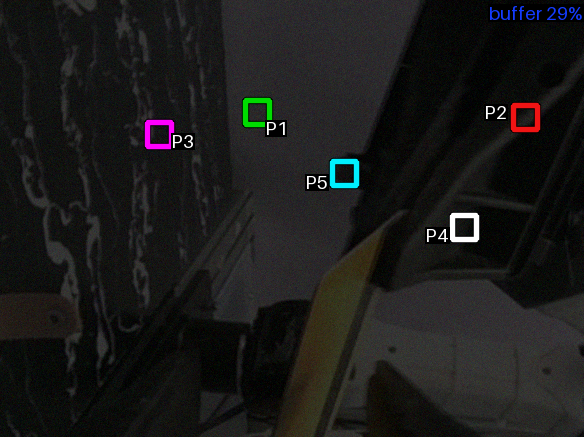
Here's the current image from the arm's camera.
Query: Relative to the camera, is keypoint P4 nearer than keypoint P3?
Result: Yep
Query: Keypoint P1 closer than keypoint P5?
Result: Nope
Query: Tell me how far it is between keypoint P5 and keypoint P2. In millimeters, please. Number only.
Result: 76
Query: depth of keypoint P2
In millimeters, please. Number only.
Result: 188
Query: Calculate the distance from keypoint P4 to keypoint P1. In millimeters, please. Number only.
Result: 587
